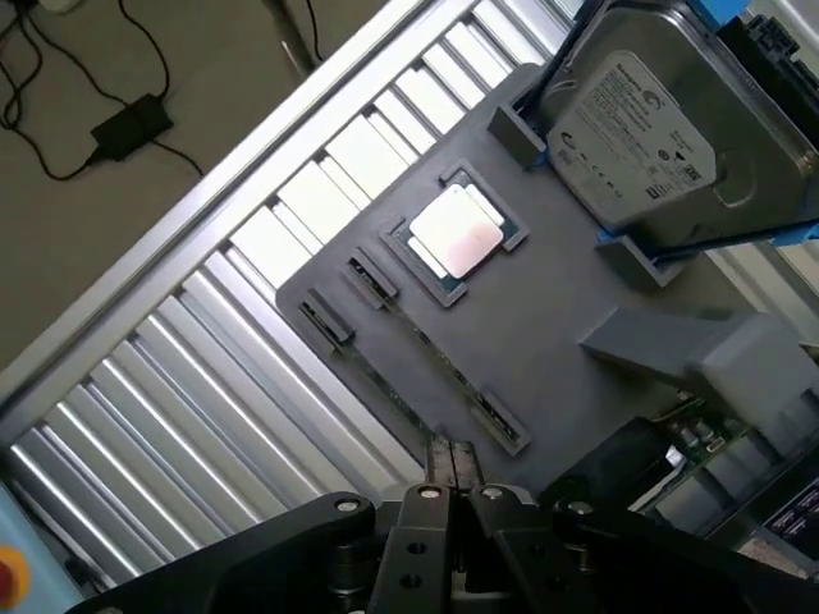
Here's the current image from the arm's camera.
Estimate the distance from the camera to the grey holder @ (744, 363). About 158 millimetres
Estimate the distance from the camera to the square silver processor @ (456, 230). About 280 millimetres
The square silver processor @ (456, 230): how wide? About 49 millimetres
